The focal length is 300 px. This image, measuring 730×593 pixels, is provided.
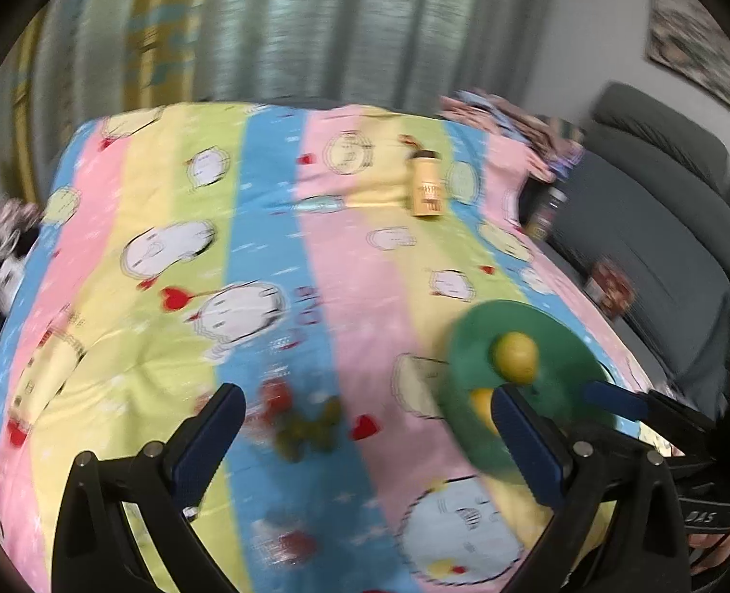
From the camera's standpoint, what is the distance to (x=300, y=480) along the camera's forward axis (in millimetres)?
203

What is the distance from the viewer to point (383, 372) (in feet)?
0.914

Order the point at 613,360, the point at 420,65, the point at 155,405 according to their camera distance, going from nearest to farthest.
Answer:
the point at 155,405 → the point at 613,360 → the point at 420,65

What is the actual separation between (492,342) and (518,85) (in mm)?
1397

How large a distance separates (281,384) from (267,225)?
309 mm

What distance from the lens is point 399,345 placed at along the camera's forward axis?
300 mm

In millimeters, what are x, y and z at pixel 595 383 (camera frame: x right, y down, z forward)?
(236, 89, 225)

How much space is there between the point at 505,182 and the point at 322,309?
2.045 ft

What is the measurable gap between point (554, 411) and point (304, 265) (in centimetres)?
36.6

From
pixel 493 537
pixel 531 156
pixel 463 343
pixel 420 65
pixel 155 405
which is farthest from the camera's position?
pixel 420 65

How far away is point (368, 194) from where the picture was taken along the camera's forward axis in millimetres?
581

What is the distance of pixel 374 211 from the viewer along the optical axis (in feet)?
1.847

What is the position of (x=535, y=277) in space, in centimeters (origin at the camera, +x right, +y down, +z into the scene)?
(34.4, -4.0, 52.5)

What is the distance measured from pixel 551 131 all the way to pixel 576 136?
0.991 ft

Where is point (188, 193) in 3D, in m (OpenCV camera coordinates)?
(-0.330, -0.194, 0.456)

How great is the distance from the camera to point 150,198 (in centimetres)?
42.1

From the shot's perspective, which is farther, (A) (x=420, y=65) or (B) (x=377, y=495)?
(A) (x=420, y=65)

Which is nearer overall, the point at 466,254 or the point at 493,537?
the point at 493,537

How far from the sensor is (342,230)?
0.483 metres

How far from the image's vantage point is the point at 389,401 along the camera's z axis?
259 mm

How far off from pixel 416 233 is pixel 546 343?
309 millimetres

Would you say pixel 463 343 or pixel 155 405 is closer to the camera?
pixel 155 405

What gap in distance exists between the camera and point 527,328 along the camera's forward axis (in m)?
0.308
